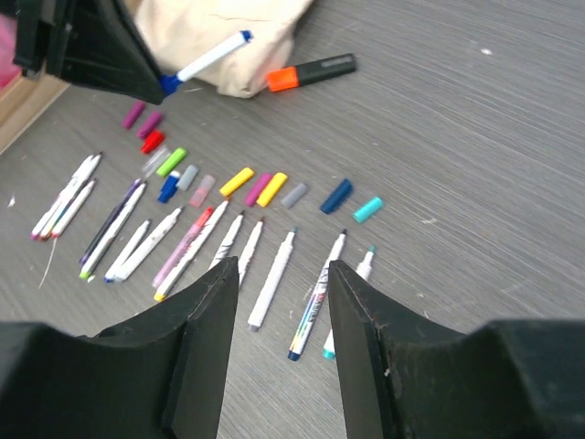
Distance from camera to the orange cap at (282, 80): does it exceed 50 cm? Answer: No.
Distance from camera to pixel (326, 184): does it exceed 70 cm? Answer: No.
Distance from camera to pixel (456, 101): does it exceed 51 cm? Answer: No.
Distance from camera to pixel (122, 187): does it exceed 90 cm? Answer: No.
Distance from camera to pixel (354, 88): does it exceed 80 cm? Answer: No.
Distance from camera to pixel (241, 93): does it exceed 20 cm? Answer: Yes.
